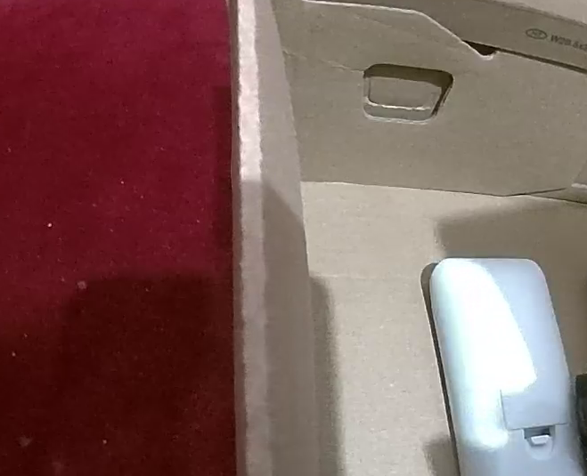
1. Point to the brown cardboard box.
(264, 302)
